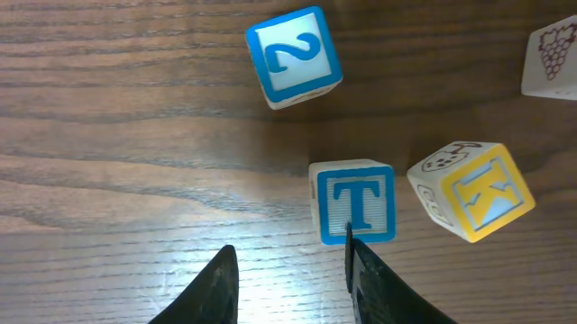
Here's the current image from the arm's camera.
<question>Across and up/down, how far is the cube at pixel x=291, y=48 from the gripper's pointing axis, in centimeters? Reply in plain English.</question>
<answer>In the gripper frame, pointing the fingers straight at the cube at pixel x=291, y=48 calls for a shift of 0.2 centimeters right and 6.4 centimeters up.</answer>
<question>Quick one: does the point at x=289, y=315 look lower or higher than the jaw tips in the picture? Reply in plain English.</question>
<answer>In the picture, the point at x=289, y=315 appears lower than the jaw tips.</answer>
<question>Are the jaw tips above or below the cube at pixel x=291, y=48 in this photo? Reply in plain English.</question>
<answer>In the photo, the jaw tips are below the cube at pixel x=291, y=48.</answer>
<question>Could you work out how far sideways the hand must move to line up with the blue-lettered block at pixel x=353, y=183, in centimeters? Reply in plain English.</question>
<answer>Centering the tool tip on the blue-lettered block at pixel x=353, y=183 calls for a sideways translation of 2.6 centimeters right.</answer>
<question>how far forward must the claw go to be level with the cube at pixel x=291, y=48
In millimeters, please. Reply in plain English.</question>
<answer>Counting only the direction the gripper points, the cube at pixel x=291, y=48 is ahead of the jaw tips by 44 millimeters.</answer>
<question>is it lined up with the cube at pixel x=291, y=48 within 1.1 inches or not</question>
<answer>No</answer>
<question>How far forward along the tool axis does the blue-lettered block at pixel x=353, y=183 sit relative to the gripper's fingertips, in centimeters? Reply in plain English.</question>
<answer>The remaining forward travel before the fingers are even with the blue-lettered block at pixel x=353, y=183 is 2.7 centimeters.</answer>
